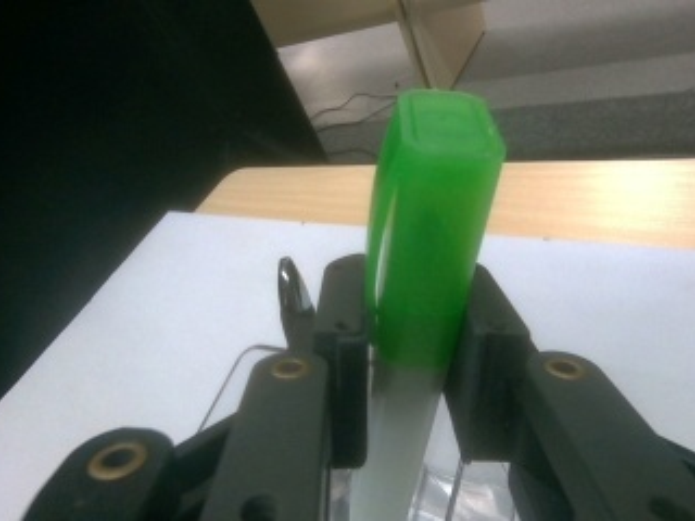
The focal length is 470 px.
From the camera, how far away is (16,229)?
1.047 metres

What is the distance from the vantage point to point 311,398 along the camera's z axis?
65mm

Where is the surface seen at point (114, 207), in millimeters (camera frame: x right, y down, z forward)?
(-593, -135, 1209)

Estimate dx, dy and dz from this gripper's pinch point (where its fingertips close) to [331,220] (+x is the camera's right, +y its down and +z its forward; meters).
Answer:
(-0.026, -0.045, 0.313)

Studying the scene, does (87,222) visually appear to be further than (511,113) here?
No

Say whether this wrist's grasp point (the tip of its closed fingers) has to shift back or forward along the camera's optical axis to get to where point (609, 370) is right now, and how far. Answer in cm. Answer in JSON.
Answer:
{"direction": "forward", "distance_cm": 10.6}

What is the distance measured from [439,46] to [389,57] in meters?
0.562

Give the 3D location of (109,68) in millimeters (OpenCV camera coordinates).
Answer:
(-587, -475, 1173)

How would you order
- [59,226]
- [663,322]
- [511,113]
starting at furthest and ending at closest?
[511,113] → [59,226] → [663,322]

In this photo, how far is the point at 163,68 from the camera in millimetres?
1276

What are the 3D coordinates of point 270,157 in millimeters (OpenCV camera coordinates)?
(-248, -334, 1532)

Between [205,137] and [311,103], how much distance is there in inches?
39.12

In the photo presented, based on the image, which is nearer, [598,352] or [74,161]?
[598,352]

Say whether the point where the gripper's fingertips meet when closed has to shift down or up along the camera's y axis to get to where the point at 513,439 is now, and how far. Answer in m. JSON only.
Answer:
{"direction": "down", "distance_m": 0.021}

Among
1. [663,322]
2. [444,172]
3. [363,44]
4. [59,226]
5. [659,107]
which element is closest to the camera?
[444,172]

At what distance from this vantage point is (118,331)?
15.78 inches

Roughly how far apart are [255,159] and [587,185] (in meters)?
1.288

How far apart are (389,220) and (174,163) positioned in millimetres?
1362

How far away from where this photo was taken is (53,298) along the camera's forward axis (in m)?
1.116

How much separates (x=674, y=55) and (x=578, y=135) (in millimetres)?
443

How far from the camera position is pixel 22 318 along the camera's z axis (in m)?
1.069

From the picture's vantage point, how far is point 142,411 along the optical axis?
326 millimetres

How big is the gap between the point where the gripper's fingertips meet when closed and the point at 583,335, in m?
0.166

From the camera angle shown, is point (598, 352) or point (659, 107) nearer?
point (598, 352)

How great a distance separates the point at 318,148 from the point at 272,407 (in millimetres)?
1635

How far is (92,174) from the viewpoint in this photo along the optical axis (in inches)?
45.81

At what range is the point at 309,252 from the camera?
37.0cm
